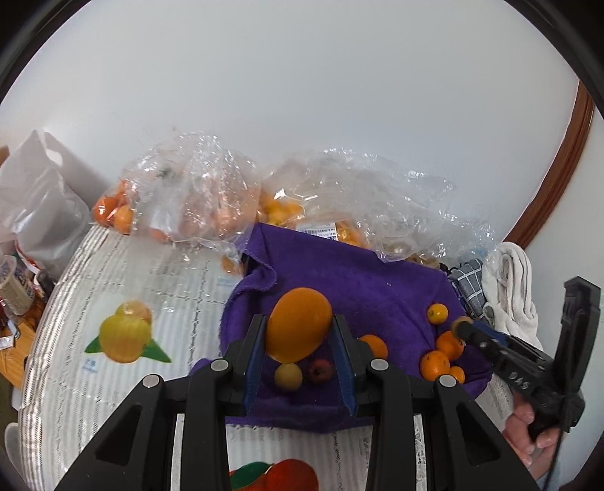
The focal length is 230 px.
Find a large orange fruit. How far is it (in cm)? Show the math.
Location: (298, 323)
Endpoints: (280, 362), (315, 290)
Span in pixels = √((315 − 280)² + (362 − 290)²) = 80 px
Real span ≈ 4.1 cm
Depth = focal length × real span / span in pixels = 230 × 4.1 / 80 = 11.8 cm
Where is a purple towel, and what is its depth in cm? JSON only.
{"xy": [362, 279], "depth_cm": 31.4}
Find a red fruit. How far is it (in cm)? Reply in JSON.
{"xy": [320, 370], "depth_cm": 18.5}
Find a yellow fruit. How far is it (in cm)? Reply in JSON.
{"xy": [288, 375], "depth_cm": 17.0}
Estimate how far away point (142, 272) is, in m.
0.209
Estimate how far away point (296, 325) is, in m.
0.108
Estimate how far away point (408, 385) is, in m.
0.064
